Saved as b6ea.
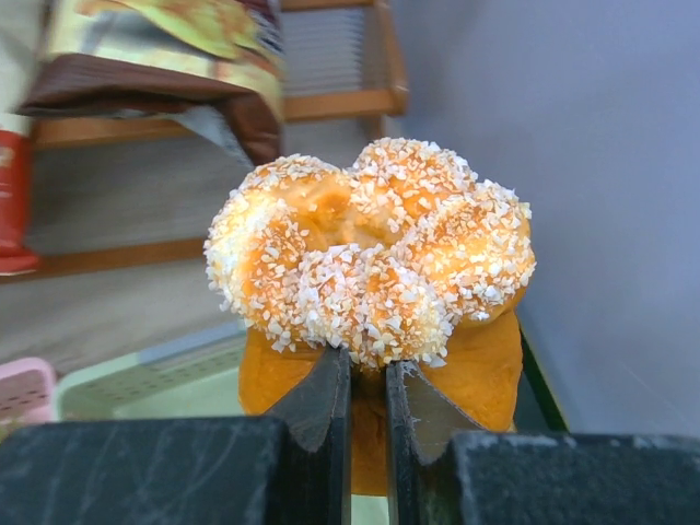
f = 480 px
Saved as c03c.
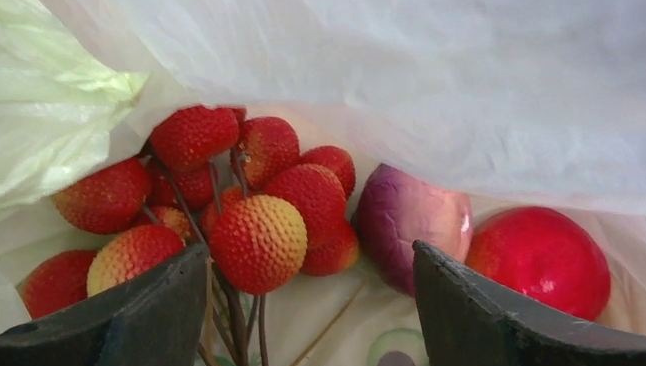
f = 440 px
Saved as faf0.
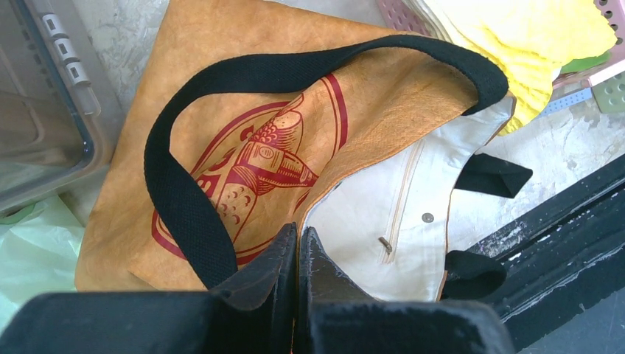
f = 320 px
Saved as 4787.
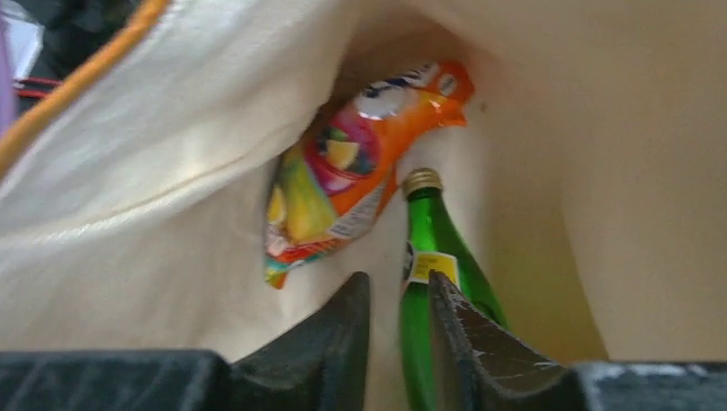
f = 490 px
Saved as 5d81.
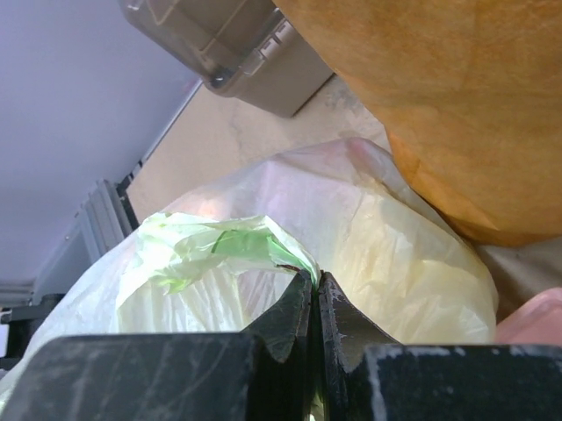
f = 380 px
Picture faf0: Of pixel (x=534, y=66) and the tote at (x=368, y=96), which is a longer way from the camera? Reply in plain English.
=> Of pixel (x=534, y=66) and the tote at (x=368, y=96), the more distant from the viewpoint is pixel (x=534, y=66).
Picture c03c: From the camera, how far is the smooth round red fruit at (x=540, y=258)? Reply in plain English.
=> From where the picture was taken, the smooth round red fruit at (x=540, y=258) is about 8.5 inches away.
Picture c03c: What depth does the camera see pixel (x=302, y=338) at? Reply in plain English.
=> Seen from the camera, pixel (x=302, y=338) lies at a depth of 8.9 inches.
